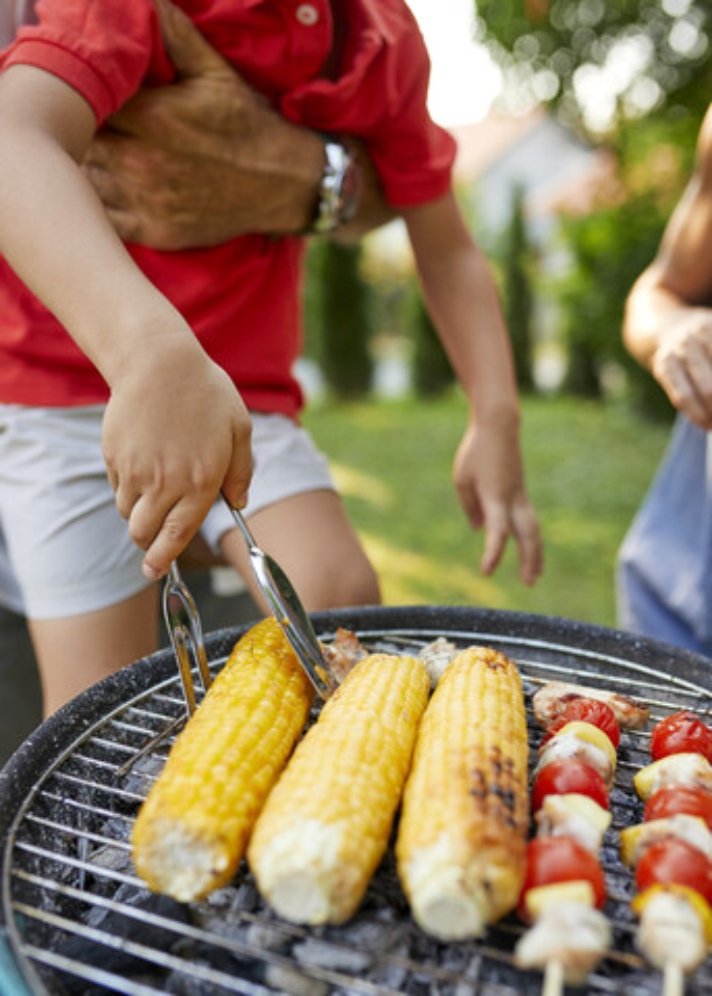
Give the 3D distance separating the kebab skewer seen at (569, 845) and the red tomato seen at (561, 868). 0.5 inches
In the real world, how long is the meat chunk seen at (567, 694)? 2.6 inches
Out of the meat chunk seen at (567, 694) and the red tomato seen at (561, 868), which is closer in? The red tomato
Can you tell how far the kebab skewer seen at (569, 845) is from the camera? 24.4 inches
How wide is the red tomato seen at (561, 868), for grasping purposes? 1.3 inches
